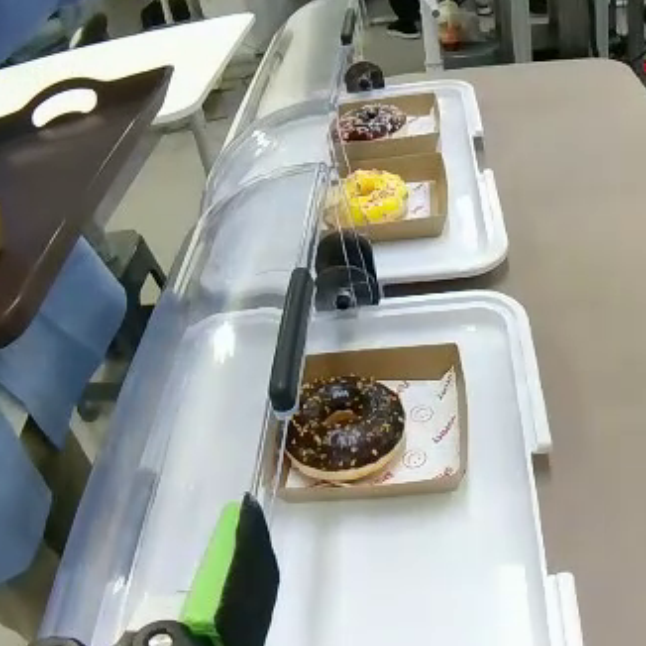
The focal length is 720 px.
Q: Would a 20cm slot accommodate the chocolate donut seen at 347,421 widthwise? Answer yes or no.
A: yes
